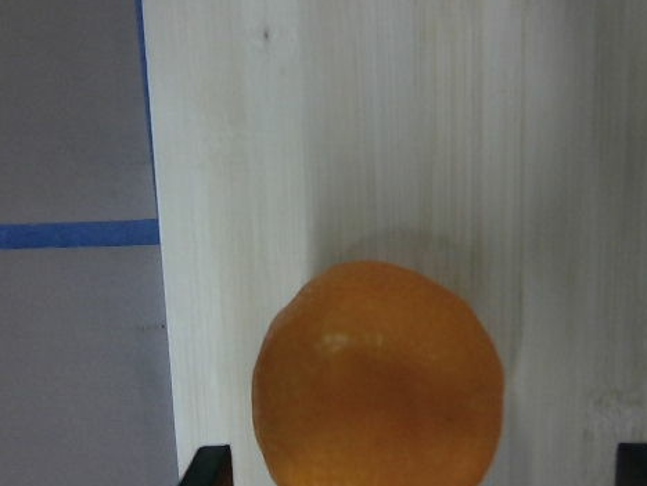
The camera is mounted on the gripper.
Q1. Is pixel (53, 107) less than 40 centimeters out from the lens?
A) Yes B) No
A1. A) Yes

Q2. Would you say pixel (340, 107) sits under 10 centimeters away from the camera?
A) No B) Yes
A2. A) No

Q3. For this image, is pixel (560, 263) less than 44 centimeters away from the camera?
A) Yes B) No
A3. A) Yes

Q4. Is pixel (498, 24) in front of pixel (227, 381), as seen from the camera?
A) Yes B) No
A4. A) Yes

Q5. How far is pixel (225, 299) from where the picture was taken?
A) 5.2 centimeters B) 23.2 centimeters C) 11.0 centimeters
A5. B) 23.2 centimeters

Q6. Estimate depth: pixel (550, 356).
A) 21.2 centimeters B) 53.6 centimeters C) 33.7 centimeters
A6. A) 21.2 centimeters

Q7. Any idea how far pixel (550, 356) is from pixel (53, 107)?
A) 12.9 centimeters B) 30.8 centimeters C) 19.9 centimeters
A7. C) 19.9 centimeters

